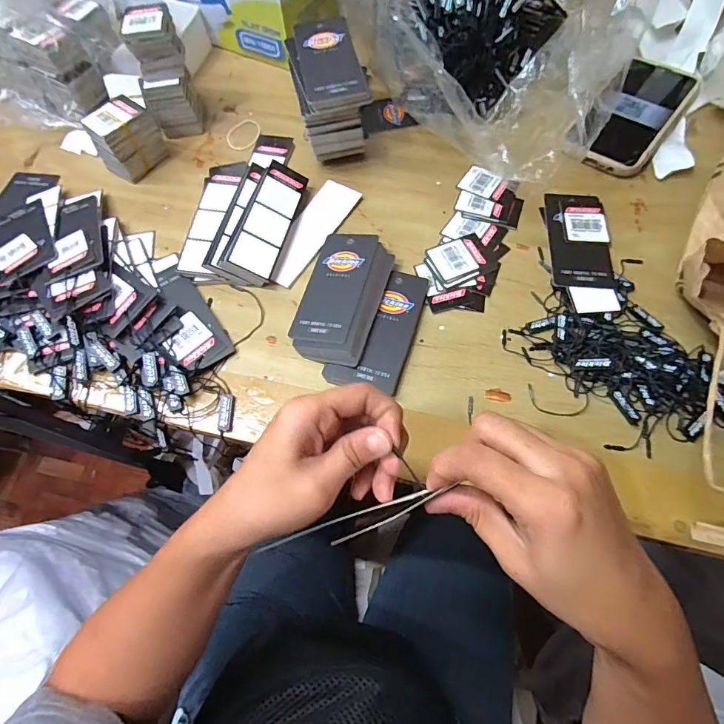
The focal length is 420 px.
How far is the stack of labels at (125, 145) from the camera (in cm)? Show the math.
Opposite edges: (103, 104), (149, 172)
Physical size ≈ 8.0 cm
Size in the image = √((149 - 103)² + (172 - 104)²) = 82 px
Distance = focal length · physical size / size in the image = 420 · 8.0 / 82 = 41.0 cm
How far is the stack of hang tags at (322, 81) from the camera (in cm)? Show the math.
Opposite edges: (316, 20), (349, 158)
Physical size ≈ 13.7 cm
Size in the image = √((349 - 316)² + (158 - 20)²) = 142 px
Distance = focal length · physical size / size in the image = 420 · 13.7 / 142 = 40.5 cm
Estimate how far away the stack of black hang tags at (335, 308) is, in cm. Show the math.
Opposite edges: (364, 234), (319, 362)
Physical size ≈ 11.3 cm
Size in the image = √((364 - 319)² + (362 - 234)²) = 136 px
Distance = focal length · physical size / size in the image = 420 · 11.3 / 136 = 34.9 cm
